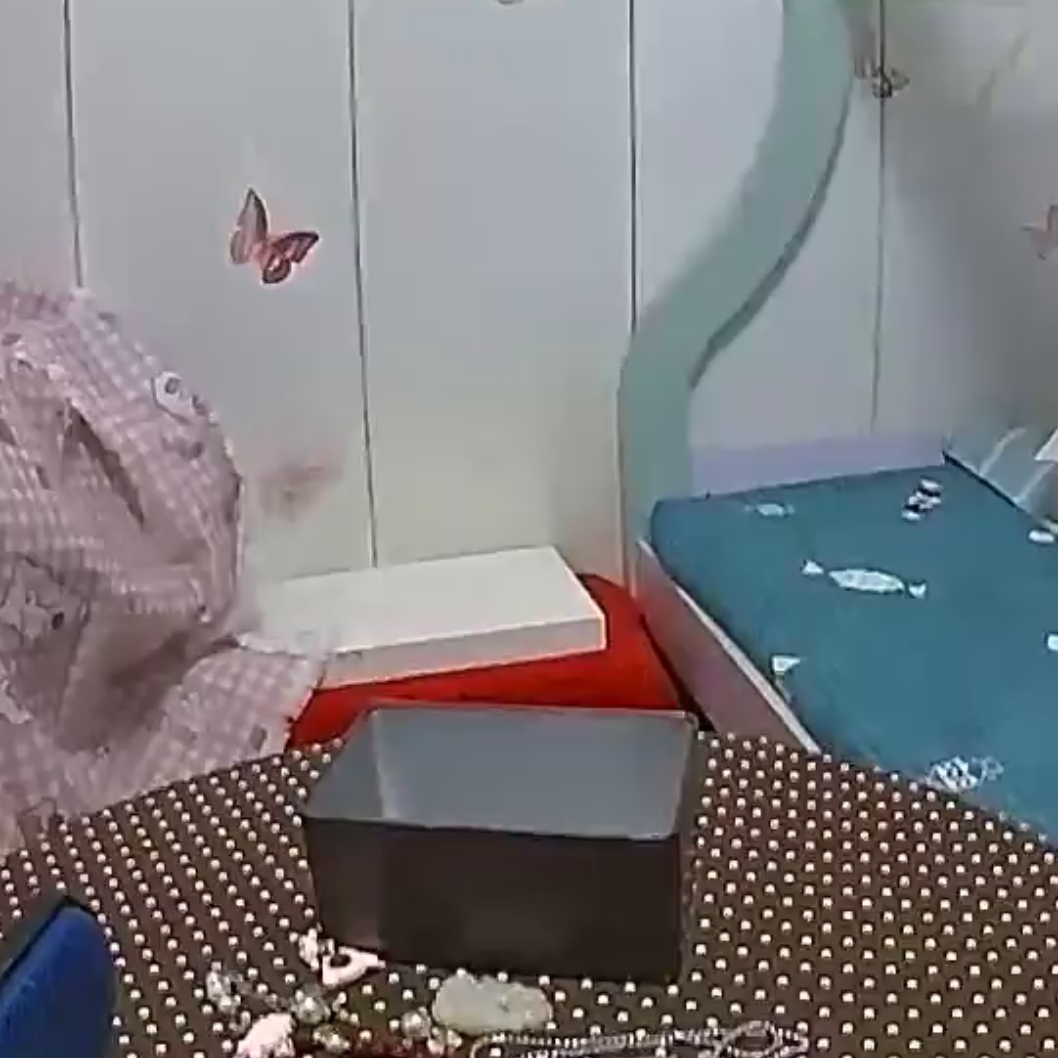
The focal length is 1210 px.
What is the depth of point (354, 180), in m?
1.593
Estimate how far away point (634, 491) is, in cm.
182.0
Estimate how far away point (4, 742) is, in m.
0.953
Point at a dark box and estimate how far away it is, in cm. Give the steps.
Location: (460, 832)
Edge pixels: (303, 827), (686, 849)
Size in the image = √((686 - 303)² + (849 - 827)²) = 384 px
Real size ≈ 14.2 cm
Distance = focal length · real size / size in the image = 1210 · 14.2 / 384 = 44.7 cm
